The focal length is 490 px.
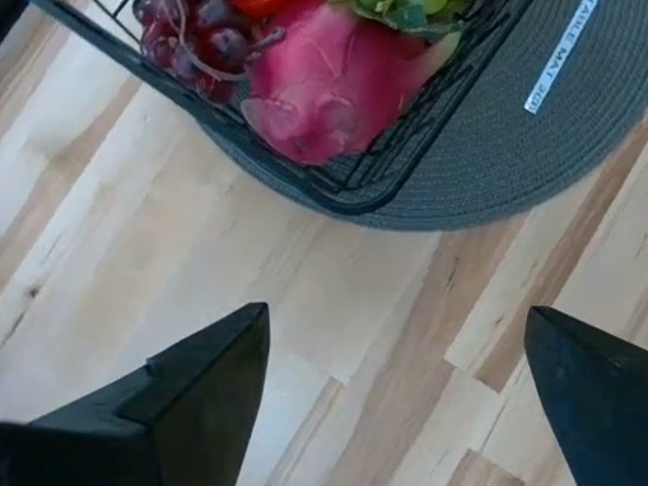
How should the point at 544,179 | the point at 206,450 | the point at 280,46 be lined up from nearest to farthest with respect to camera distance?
the point at 206,450
the point at 280,46
the point at 544,179

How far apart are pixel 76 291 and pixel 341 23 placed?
24.1 cm

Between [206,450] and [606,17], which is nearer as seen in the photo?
[206,450]

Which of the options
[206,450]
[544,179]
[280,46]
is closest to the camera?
[206,450]

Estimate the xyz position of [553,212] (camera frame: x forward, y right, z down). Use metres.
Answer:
(0.319, 0.155, -0.020)

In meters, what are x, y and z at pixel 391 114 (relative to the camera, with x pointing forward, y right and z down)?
(0.269, 0.038, -0.071)

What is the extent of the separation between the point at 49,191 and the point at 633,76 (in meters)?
0.41

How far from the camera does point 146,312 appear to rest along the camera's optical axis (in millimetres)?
332

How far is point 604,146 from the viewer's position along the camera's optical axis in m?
0.32

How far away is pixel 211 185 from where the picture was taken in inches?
13.20

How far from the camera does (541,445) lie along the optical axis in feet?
1.02

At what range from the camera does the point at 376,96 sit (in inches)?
10.04

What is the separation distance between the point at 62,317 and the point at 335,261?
0.600ft

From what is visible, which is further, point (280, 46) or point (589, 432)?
point (280, 46)

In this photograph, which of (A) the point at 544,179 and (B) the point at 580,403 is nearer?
(B) the point at 580,403

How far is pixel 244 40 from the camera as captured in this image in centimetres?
23.9

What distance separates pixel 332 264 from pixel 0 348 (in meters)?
0.22

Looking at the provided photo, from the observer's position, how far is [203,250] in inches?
13.10

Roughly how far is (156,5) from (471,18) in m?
0.20

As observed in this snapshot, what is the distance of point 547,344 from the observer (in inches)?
3.71

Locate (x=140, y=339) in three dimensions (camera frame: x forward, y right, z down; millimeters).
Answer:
(331, -120, 64)

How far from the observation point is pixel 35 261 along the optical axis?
0.34 meters

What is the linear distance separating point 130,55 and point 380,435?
25.9cm
